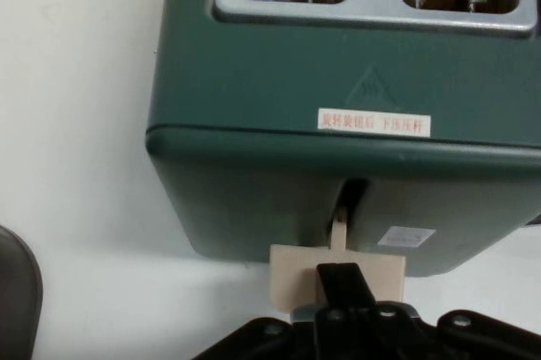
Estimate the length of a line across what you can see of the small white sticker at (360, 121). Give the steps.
Real span ≈ 3.1 cm
Endpoints: (317, 119), (430, 126)
Span in the image = √((430 − 317)² + (126 − 119)²) = 113 px
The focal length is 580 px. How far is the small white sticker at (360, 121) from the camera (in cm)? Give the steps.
Distance from the camera = focal length × real span / span in the image = 580 × 3.1 / 113 = 15.9 cm
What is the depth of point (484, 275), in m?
0.298
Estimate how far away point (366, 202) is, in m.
0.187
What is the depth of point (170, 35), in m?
0.170
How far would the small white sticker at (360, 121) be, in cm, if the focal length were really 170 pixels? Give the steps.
Distance from the camera = focal length × real span / span in the image = 170 × 3.1 / 113 = 4.7 cm
